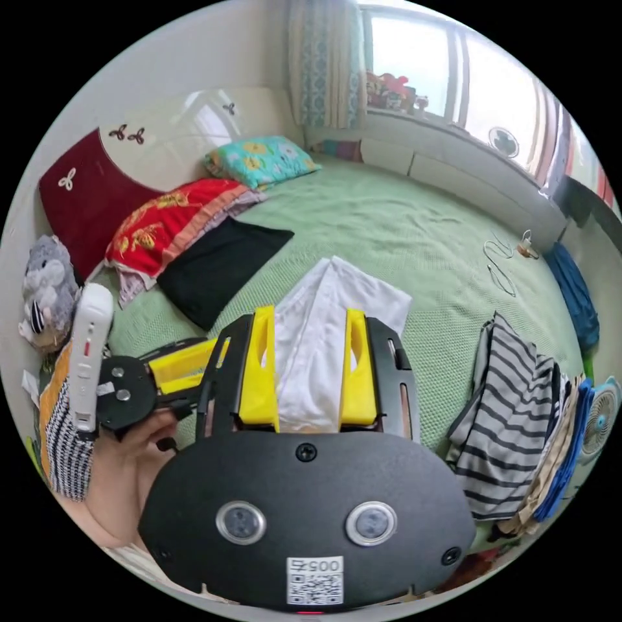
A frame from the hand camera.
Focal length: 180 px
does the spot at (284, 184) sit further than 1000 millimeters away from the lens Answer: no
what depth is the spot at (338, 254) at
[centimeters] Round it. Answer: That's 40 centimeters.
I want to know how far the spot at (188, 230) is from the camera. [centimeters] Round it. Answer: That's 44 centimeters.
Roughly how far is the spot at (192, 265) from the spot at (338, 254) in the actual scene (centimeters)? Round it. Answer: 36 centimeters
